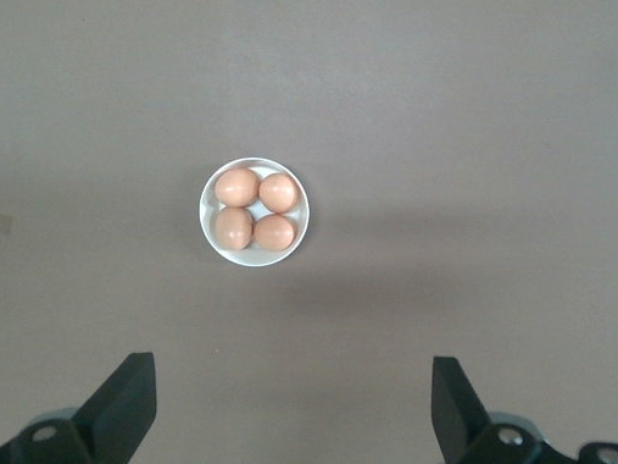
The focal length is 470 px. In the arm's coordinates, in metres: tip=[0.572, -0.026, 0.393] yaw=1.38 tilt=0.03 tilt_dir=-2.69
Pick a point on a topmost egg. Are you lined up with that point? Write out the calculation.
Topmost egg: at (235, 187)
Where the gripper would land: (323, 214)
Error right in the picture: about -0.092 m
Error up in the picture: about 0.037 m
Picture right, in the arm's axes = (cos(yaw), sin(yaw)) = (cos(1.38), sin(1.38)) = (0.190, 0.982)
Picture up, in the arm's axes = (-sin(yaw), cos(yaw)) = (-0.982, 0.190)
Move = error right * picture right + error up * picture up = -0.092 * (0.190, 0.982) + 0.037 * (-0.982, 0.190) = (-0.054, -0.083) m
New position = tip + move = (0.572, -0.026) + (-0.054, -0.083) = (0.518, -0.109) m
Distance to move = sqrt((-0.054)^2 + (-0.083)^2) = 0.099 m
Lined up (within 0.02 m)? 0.099 >= 0.02, so no
